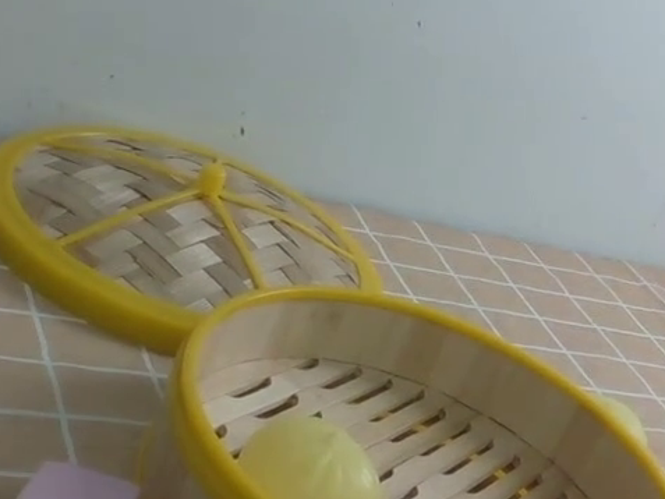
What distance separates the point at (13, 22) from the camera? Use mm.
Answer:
733 mm
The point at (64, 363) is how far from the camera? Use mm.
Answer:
565 mm
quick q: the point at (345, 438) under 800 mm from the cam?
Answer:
yes
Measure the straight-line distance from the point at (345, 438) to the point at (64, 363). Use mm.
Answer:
152 mm
